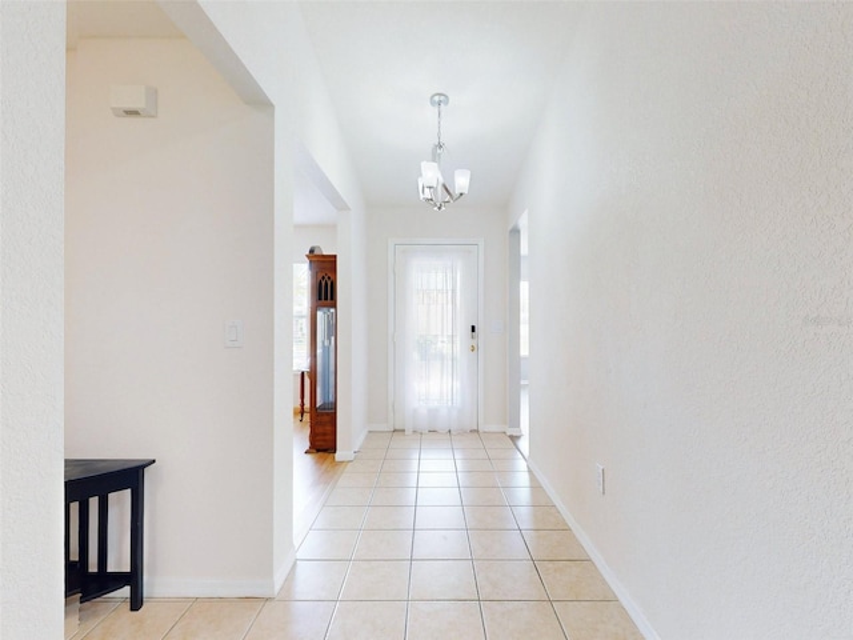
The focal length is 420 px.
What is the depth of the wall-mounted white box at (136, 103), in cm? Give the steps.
Endpoints: (109, 101), (157, 101)
Actual span ≈ 20.3 cm
Span in the image = 157 − 109 = 48 px
Depth = focal length × actual span / span in the image = 420 × 20.3 / 48 = 177.6 cm
